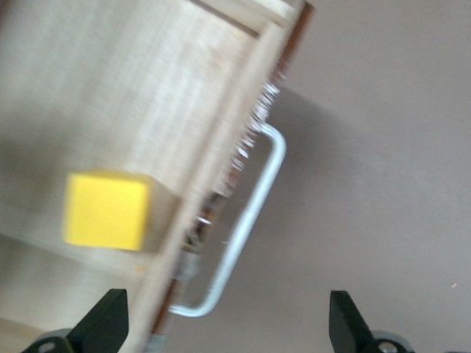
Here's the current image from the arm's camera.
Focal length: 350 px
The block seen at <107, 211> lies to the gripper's left.
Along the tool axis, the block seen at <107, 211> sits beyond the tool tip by 3.0 in.
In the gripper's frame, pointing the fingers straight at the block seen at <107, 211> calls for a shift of 3.5 in to the left and 1.3 in up.
